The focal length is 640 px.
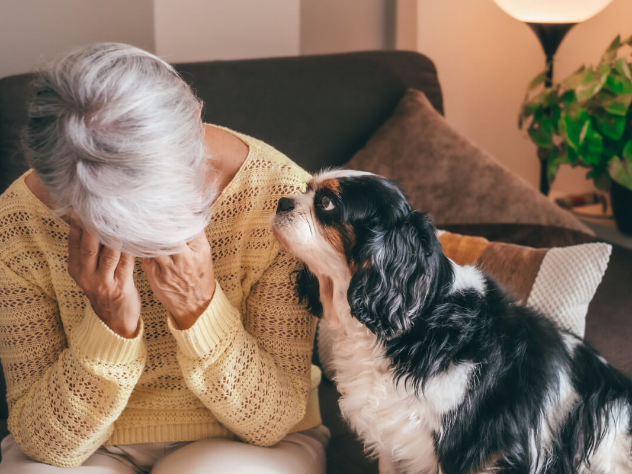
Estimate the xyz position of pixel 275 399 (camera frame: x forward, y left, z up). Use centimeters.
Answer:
(122, 8, -31)

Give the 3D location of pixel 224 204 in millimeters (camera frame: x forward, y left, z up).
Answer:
(1194, 172, 61)

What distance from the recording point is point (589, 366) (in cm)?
116

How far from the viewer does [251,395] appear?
3.87 feet

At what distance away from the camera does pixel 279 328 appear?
4.10ft

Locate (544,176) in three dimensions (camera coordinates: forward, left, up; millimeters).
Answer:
(2534, -899, 239)

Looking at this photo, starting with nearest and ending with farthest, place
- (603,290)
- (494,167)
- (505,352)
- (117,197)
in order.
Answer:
1. (117,197)
2. (505,352)
3. (603,290)
4. (494,167)

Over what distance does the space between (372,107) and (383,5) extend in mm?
962

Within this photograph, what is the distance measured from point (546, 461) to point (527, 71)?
2131 mm

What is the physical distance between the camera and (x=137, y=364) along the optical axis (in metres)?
1.13

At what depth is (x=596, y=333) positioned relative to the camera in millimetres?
1400

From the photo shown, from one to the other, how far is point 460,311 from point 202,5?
5.35 feet

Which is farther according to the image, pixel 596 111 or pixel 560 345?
pixel 596 111

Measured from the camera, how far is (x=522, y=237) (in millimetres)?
1743

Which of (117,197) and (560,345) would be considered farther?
(560,345)

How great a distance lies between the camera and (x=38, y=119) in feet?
2.93

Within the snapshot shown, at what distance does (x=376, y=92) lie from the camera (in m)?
1.98

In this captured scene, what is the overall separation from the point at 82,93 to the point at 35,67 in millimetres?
190

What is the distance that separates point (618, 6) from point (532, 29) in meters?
0.42

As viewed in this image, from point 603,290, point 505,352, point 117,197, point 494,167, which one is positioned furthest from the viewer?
point 494,167

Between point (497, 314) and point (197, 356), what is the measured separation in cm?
53

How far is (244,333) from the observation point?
1.18 meters
